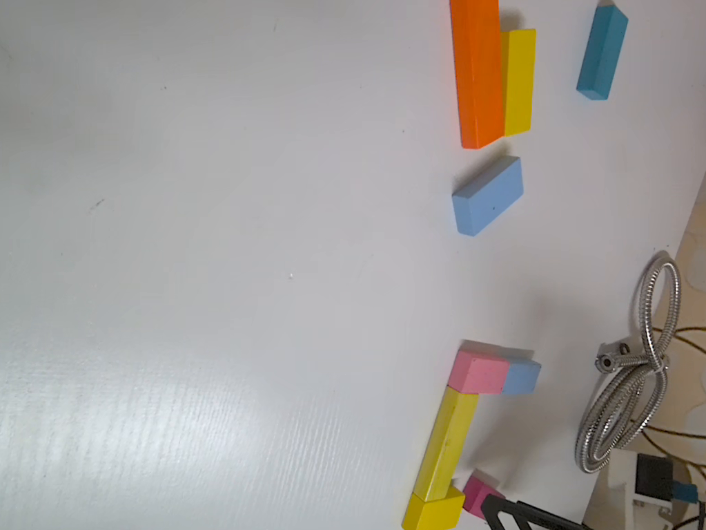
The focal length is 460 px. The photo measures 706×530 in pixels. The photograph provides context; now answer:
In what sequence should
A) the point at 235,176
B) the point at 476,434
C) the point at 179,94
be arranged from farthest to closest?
the point at 476,434 > the point at 235,176 > the point at 179,94

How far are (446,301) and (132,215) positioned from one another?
0.219m

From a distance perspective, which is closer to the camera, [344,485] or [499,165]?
[344,485]

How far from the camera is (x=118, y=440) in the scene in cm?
21.0

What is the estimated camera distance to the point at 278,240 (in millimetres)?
240

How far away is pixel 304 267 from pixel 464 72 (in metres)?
0.150

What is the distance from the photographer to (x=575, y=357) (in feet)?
1.663

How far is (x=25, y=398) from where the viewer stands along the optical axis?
0.184 m

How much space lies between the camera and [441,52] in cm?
28.3

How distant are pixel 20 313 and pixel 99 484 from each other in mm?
84

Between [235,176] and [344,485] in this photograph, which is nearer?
[235,176]

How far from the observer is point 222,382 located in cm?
23.8

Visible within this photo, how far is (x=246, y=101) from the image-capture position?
0.216 metres

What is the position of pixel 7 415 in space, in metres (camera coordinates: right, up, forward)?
(-0.136, -0.056, 0.181)

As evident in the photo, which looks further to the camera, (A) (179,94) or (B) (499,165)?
(B) (499,165)

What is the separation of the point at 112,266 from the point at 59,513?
10.6cm

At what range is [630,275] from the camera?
0.552 meters

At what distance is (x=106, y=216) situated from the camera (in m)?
0.190

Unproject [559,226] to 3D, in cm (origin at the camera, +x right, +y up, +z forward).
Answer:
(18.7, 3.1, 41.8)

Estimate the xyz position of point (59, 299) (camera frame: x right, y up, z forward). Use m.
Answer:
(-0.116, -0.014, 0.184)

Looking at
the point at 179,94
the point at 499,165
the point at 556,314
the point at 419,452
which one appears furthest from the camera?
the point at 556,314

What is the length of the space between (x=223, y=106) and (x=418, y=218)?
5.50 inches

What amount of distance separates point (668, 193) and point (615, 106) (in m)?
0.206
